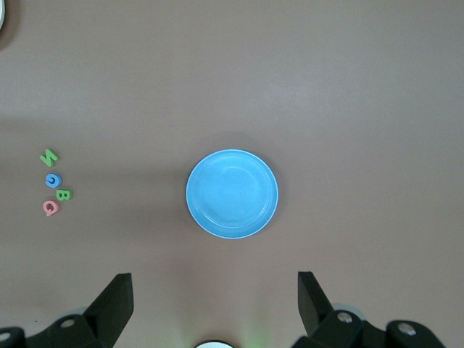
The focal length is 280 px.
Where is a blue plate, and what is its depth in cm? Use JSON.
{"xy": [233, 191], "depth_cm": 62.2}
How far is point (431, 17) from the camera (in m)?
0.546
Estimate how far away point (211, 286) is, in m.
0.668
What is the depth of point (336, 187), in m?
0.613
